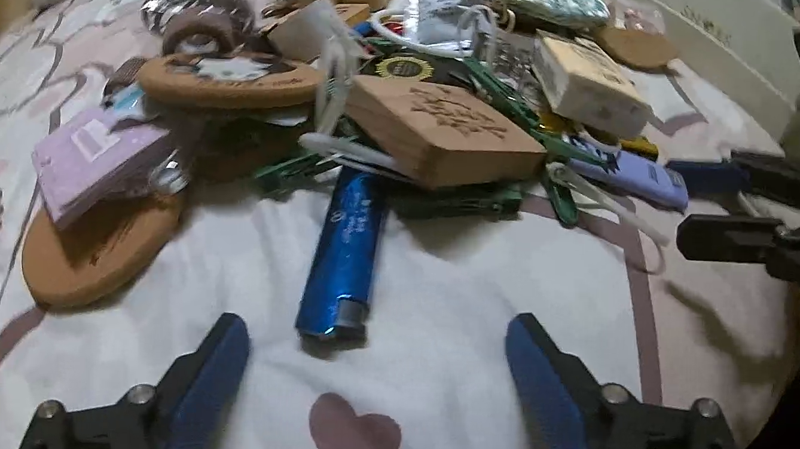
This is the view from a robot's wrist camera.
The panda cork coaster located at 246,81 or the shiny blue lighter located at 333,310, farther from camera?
panda cork coaster

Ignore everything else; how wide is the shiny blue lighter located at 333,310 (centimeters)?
2.0

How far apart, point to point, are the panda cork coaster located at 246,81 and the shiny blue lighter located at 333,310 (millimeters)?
100

